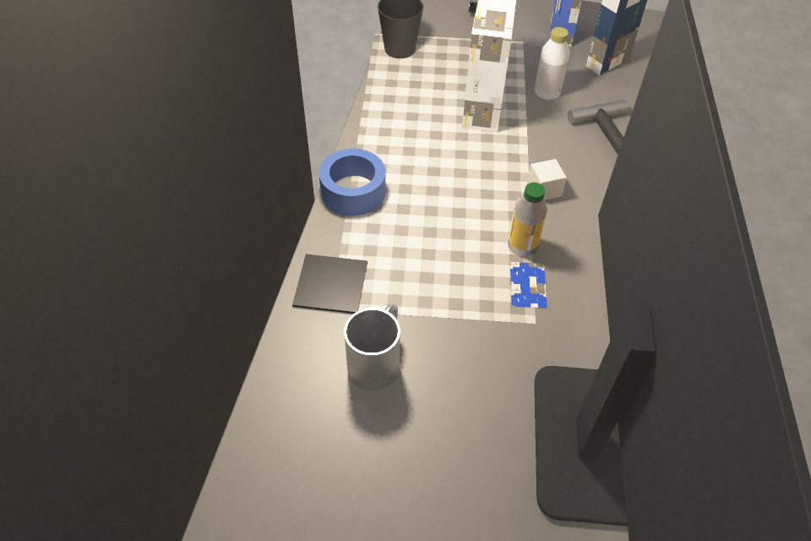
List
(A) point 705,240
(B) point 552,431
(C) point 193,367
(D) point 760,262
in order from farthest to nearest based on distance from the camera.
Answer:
(D) point 760,262, (C) point 193,367, (B) point 552,431, (A) point 705,240

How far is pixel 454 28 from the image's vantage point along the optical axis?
1.574 metres

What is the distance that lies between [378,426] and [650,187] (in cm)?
47.1

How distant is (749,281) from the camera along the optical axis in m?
0.556

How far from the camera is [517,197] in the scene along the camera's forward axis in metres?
1.281

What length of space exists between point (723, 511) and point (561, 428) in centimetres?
44.0

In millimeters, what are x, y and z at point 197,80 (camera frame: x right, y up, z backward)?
(-382, 348, -1377)

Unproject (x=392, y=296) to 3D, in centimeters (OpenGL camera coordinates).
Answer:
(-2.0, -4.0, -115.0)

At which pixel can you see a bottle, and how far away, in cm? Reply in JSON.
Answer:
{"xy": [528, 221], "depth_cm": 113.5}

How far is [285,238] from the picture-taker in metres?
2.134

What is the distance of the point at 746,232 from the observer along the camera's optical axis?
1.915 feet

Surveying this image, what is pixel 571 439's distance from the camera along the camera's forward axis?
3.282 feet

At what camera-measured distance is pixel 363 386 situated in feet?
3.432

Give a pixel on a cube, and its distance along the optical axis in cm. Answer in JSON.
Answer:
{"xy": [548, 177], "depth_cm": 124.5}

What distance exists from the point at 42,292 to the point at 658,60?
0.841 m

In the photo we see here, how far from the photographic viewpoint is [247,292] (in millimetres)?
1877

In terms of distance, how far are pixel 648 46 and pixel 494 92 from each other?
44.6 centimetres

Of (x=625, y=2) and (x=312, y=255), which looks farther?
(x=625, y=2)

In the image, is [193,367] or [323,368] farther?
[193,367]
